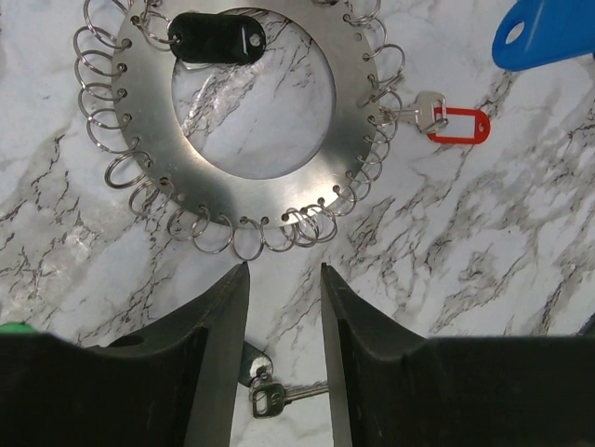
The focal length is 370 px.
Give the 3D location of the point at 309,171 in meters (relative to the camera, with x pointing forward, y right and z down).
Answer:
(0.206, 0.005, -0.032)

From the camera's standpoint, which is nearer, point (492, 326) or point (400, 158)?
point (400, 158)

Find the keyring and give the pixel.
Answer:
(149, 121)

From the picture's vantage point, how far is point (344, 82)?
0.666ft

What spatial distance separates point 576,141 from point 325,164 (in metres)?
0.20

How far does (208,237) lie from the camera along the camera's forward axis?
197mm

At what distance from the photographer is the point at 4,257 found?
0.17 m

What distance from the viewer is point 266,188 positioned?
0.654ft

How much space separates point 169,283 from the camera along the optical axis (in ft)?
0.64

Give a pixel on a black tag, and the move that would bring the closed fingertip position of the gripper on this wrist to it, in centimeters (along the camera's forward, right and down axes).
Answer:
(216,37), offset (2.9, -3.5, -11.2)

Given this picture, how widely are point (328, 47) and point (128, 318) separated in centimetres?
18.1

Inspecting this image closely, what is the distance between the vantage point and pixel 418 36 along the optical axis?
216mm

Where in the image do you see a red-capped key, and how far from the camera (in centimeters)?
[456, 123], 23.1 centimeters

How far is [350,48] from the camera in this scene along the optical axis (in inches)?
7.91

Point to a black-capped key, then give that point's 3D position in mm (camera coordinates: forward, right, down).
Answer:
[266,396], at (221, -21, 102)

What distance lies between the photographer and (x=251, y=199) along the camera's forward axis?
0.20 metres

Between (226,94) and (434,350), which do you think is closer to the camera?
(434,350)

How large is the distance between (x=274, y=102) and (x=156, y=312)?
130 millimetres

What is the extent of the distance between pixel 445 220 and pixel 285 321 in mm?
124

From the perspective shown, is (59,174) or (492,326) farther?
(492,326)

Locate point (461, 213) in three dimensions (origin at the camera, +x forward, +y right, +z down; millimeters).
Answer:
(245, 109, -10)
